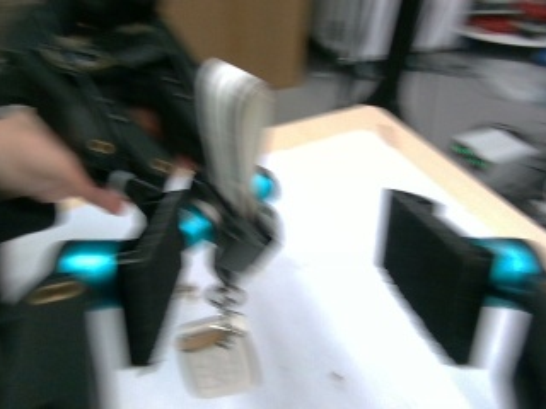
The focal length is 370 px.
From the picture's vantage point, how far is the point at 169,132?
0.166 meters

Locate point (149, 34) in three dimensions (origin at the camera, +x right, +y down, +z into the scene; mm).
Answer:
(-55, -75, 160)

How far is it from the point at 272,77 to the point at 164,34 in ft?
6.149

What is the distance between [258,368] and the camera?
312 mm

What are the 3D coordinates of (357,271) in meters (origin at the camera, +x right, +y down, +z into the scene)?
(0.086, 0.069, 0.389)

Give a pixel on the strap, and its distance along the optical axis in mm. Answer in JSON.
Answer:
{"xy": [231, 135], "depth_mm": 143}

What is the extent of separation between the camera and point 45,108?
13.7 cm

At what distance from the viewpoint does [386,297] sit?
368 millimetres

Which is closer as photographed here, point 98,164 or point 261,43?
point 98,164

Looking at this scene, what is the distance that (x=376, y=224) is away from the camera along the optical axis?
17.30 inches

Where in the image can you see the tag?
(214, 362)

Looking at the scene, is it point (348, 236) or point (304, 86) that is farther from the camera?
point (304, 86)

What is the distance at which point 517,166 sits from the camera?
1445 millimetres

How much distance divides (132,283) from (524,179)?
170.1 centimetres

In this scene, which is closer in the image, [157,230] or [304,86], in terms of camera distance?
[157,230]

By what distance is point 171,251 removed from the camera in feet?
0.275

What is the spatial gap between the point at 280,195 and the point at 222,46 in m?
1.469

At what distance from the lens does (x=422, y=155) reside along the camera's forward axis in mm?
566

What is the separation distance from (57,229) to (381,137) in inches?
18.89
